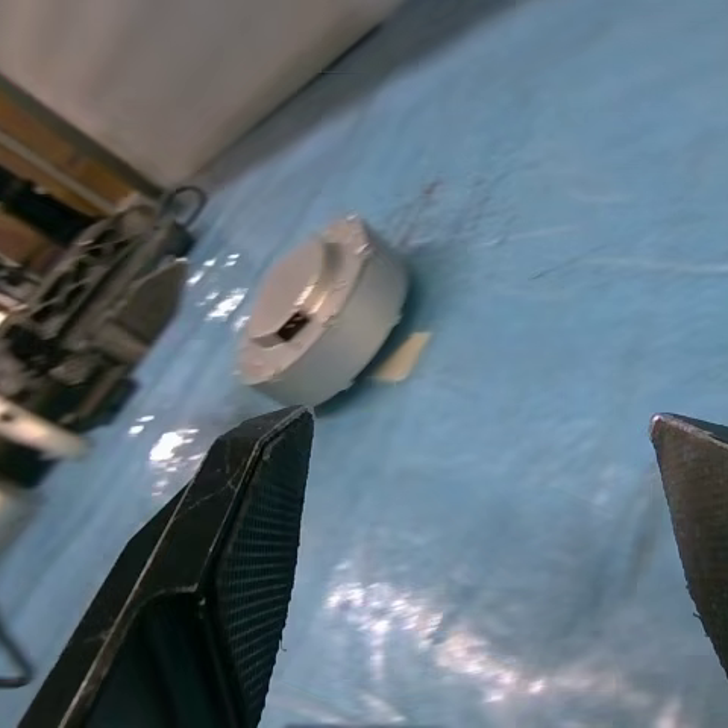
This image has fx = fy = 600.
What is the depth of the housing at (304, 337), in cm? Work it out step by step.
Actual span ≈ 8.9 cm
Opposite edges: (264, 394), (378, 235)
Span in the image = √((378 − 264)² + (394 − 235)²) = 196 px
Depth = focal length × actual span / span in the image = 600 × 8.9 / 196 = 27.2 cm
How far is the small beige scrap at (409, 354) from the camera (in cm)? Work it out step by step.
Actual span ≈ 2.9 cm
Opposite edges: (383, 381), (430, 334)
Span in the image = √((430 − 383)² + (381 − 334)²) = 66 px
Depth = focal length × actual span / span in the image = 600 × 2.9 / 66 = 26.4 cm
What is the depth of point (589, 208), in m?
0.227
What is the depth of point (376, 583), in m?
0.200
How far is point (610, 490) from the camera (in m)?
0.157
